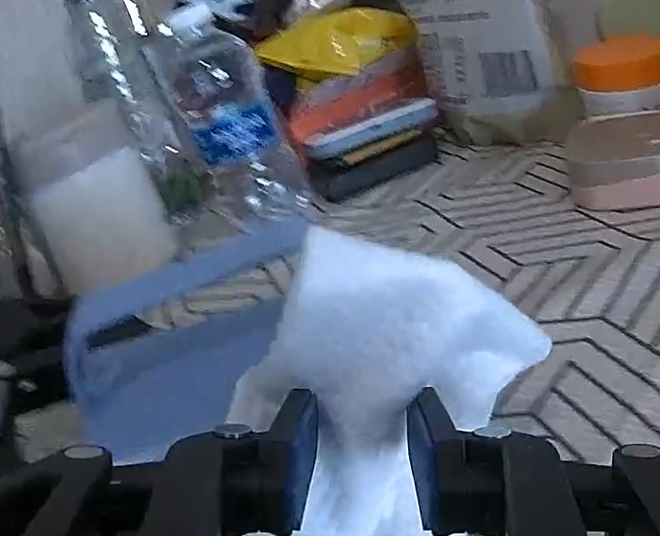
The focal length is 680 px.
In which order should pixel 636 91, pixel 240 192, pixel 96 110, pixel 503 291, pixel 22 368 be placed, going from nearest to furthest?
pixel 22 368 < pixel 503 291 < pixel 636 91 < pixel 96 110 < pixel 240 192

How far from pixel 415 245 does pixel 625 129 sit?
13.6cm

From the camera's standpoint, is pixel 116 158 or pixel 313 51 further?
pixel 313 51

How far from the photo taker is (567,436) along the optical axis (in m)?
0.213

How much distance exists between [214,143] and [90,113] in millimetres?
87

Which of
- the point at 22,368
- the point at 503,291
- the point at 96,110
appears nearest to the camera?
the point at 22,368

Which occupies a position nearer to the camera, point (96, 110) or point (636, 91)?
point (636, 91)

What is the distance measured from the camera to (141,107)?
48.9 centimetres

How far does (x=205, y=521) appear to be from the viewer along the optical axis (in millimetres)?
74

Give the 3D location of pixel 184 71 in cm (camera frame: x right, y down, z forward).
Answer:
(-10.1, -13.4, 44.5)

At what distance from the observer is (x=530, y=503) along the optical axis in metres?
0.077

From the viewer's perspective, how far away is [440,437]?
108 millimetres

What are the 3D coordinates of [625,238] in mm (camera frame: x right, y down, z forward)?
(142, -14, 304)

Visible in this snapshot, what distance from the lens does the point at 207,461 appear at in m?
0.090

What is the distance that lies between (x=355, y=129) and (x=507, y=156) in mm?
108

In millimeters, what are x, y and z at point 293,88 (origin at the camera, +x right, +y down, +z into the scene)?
(-29, -136, 502)

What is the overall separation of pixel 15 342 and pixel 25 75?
38.24 inches

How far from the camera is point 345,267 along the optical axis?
134 mm

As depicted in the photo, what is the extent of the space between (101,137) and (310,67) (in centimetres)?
16.5

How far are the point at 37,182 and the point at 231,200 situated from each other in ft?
0.450

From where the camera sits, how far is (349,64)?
1.582ft

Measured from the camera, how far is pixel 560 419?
0.222 m

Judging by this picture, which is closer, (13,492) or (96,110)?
(13,492)
